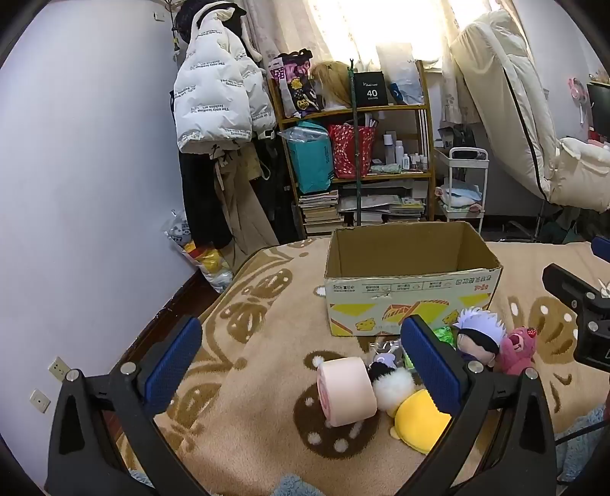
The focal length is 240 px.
<question>Which one's nearer, the green packet seen at (444, 334) or the point at (169, 345)?</question>
<answer>The point at (169, 345).</answer>
<question>Which one's nearer, the point at (227, 282) or the point at (358, 240)?</question>
<answer>The point at (358, 240).</answer>
<question>Which one's nearer, the point at (272, 440) or the point at (328, 166)?</question>
<answer>The point at (272, 440).</answer>
<question>Judging from the image, how far is the green packet seen at (444, 334) from the point at (221, 269)?</question>
<answer>1077 millimeters.</answer>
<question>What depth does the camera see the point at (264, 190) at?</question>
<answer>1191 millimeters.</answer>
<question>Could you estimate how far the point at (221, 269) is from the camera?</question>
<answer>1153 millimeters.</answer>
<question>Give me the direct distance from the point at (169, 345) to the point at (264, 190).</question>
<answer>1174 millimeters.</answer>
